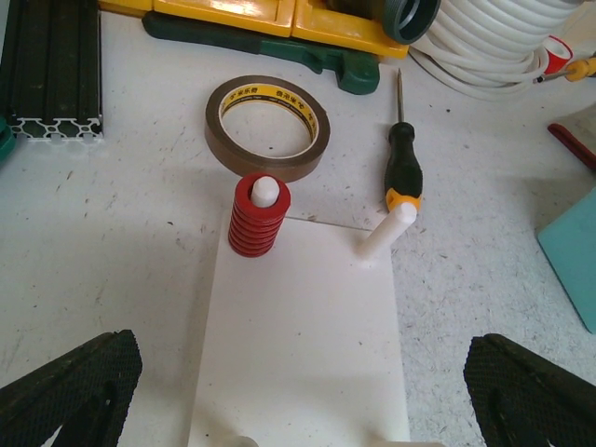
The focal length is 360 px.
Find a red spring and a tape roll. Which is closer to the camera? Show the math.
Red spring: pixel (255, 225), depth ≈ 19.5 cm
Tape roll: pixel (245, 88), depth ≈ 30.0 cm
Compare the depths: 19.5 < 30.0
Closer to the camera: red spring
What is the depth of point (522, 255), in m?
0.312
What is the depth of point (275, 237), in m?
0.221
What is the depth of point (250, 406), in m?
0.187
